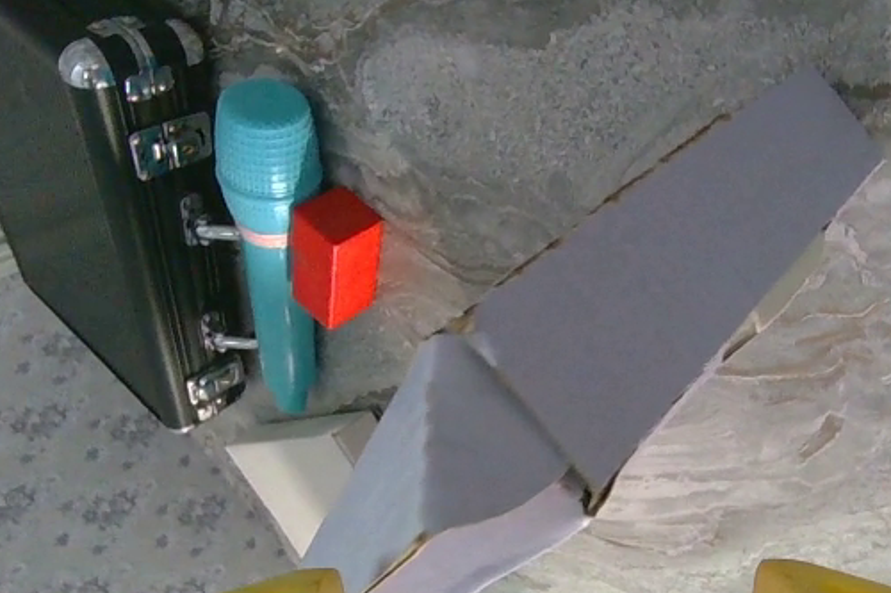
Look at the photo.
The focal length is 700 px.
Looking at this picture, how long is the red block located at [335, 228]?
around 6.7 cm
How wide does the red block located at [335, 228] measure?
It measures about 3.9 cm.
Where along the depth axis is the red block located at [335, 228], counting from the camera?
Roughly 31.0 cm from the viewpoint.
